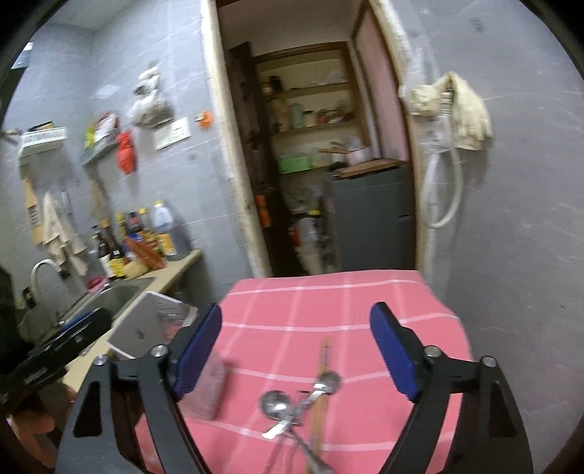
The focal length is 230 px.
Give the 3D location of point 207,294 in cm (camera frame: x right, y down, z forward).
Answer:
(-40.8, 22.9, 100.0)

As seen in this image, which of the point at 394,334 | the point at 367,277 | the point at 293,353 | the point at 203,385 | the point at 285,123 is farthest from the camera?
the point at 285,123

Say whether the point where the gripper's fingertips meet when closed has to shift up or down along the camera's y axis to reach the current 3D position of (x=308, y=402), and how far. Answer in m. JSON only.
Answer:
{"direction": "down", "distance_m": 0.171}

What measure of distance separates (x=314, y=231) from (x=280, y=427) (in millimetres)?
1639

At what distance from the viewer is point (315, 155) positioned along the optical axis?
1926mm

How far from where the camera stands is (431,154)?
1.905ft

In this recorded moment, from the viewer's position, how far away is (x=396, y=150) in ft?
4.373

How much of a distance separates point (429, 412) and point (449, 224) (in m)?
0.927

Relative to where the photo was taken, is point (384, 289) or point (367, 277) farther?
point (367, 277)

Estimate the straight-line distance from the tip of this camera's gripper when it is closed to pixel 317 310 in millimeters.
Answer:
305

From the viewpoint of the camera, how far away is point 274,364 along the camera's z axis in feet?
1.077

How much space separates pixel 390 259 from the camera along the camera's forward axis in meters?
1.263

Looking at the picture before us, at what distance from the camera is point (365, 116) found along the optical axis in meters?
1.649

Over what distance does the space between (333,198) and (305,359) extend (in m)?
0.960

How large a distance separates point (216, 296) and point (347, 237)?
761 millimetres

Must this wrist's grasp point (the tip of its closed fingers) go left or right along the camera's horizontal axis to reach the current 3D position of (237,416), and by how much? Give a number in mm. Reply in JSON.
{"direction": "left", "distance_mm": 78}

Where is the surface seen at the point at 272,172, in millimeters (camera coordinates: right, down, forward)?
(-161, -563, 1649)

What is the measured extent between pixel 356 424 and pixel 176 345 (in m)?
0.249

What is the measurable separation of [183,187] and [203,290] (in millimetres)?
482

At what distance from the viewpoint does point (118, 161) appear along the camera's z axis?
27.42 inches

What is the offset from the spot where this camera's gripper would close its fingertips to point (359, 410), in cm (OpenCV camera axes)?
(8.1, 16.9, 8.7)

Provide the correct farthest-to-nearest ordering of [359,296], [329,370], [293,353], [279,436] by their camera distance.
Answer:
1. [359,296]
2. [293,353]
3. [329,370]
4. [279,436]

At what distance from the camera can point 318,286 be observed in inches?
18.81

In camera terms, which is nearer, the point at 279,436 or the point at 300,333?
the point at 279,436

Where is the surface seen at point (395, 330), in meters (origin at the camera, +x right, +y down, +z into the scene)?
(0.044, 0.037, 0.086)

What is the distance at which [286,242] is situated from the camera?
5.657 ft

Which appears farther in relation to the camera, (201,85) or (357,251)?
(357,251)
